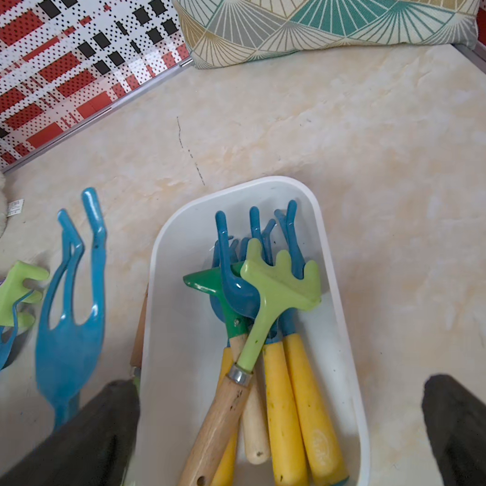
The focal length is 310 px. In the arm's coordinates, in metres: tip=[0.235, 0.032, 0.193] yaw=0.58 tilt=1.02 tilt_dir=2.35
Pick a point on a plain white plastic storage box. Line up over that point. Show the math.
Plain white plastic storage box: pixel (183, 327)
Spot straight below the gripper: (349, 413)
Offset right in the image ≈ -0.146 m
Offset up in the image ≈ 0.064 m
Image right, in the arm's axes = (cos(yaw), sin(yaw)) = (cos(0.58), sin(0.58)) = (0.836, 0.548)
Image up, in the arm's axes = (-sin(yaw), cos(yaw)) = (-0.548, 0.836)
Move = offset right × image right + offset up × image up = -0.146 × (0.836, 0.548) + 0.064 × (-0.548, 0.836) = (-0.157, -0.027) m
Goal = tip + move = (0.235, 0.032) + (-0.157, -0.027) = (0.078, 0.005) m
Length of the move = √((-0.157)² + (-0.027)²) = 0.159 m
Lined up to begin with (within 0.02 m)? 0.159 ≥ 0.02, so no
